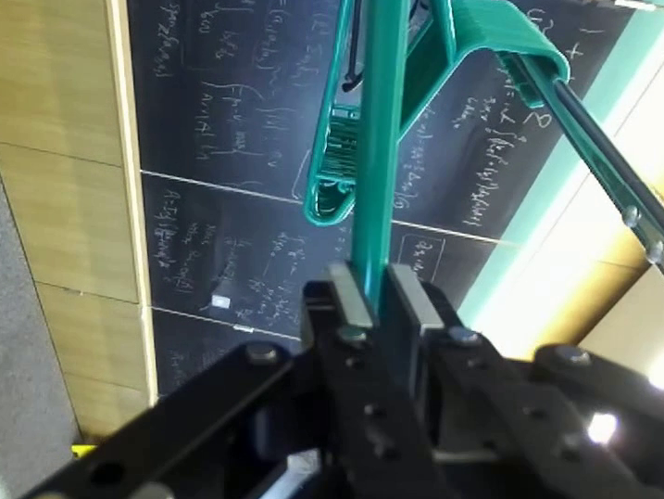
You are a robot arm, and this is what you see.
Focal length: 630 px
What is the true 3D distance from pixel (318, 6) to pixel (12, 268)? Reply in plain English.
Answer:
Straight line: 2.09 metres.
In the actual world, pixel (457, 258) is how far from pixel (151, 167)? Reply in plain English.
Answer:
Approximately 1.35 metres.
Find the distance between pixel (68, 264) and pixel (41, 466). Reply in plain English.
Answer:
1.75 metres
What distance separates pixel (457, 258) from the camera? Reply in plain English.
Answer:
It's 2.79 metres away.
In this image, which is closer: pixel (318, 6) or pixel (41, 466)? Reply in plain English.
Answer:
Pixel (318, 6) is closer.
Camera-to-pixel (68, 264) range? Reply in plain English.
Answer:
It's about 3.18 metres away.
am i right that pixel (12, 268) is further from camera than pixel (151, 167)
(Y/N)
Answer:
Y
